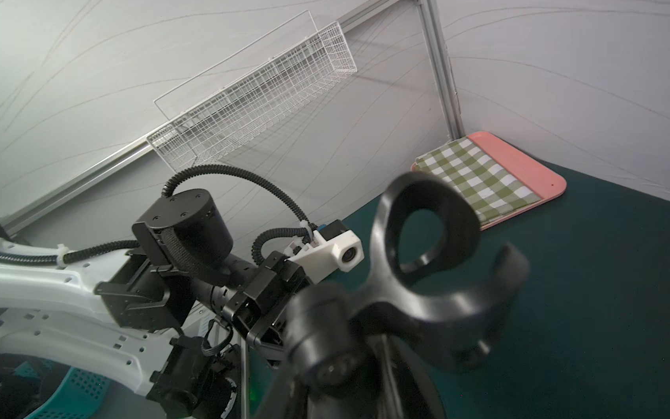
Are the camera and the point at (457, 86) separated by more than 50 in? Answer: No
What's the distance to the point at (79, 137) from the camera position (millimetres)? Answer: Around 536 mm.
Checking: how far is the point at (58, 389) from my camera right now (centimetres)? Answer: I'd say 57 cm.
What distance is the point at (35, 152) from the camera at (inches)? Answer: The depth is 21 in.
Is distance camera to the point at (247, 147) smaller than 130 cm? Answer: Yes
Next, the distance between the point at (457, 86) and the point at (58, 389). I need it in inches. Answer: About 43 in apart.
